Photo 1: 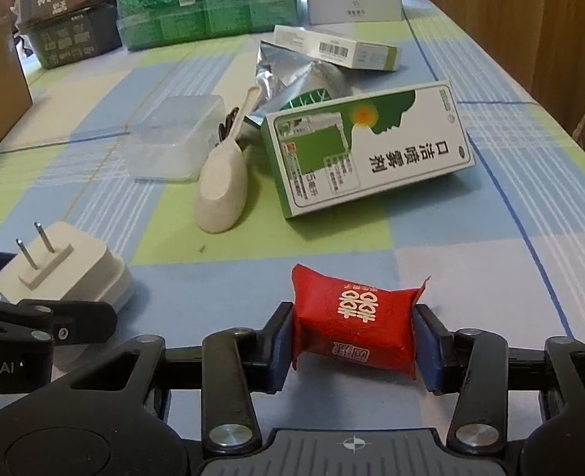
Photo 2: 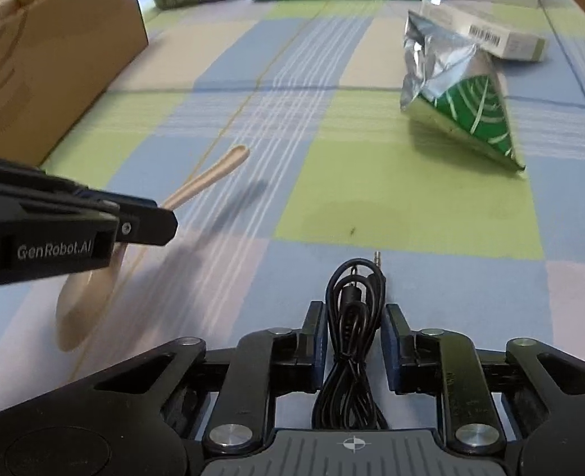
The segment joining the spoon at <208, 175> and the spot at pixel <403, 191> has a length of 11 cm.
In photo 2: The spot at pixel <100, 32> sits 38 cm from the camera.
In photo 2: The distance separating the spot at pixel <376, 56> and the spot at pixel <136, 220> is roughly 29 cm.
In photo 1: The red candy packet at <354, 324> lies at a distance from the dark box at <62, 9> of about 63 cm.
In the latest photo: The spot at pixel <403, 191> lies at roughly 24 cm from the camera.
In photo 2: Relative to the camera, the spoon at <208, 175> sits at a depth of 24 cm.
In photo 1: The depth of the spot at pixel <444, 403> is 15 cm.
